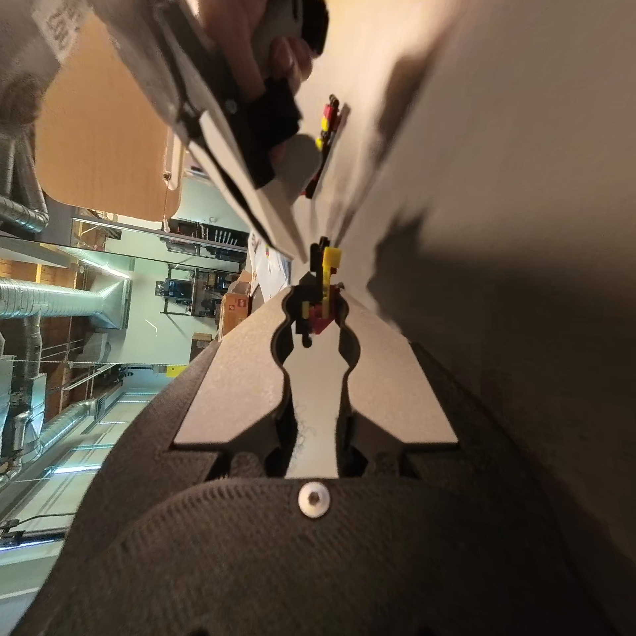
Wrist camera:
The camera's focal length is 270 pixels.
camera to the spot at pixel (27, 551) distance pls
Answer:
292 cm
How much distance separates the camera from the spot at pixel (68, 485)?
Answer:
396 cm
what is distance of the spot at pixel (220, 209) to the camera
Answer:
438 cm
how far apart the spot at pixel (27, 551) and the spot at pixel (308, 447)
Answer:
485 cm
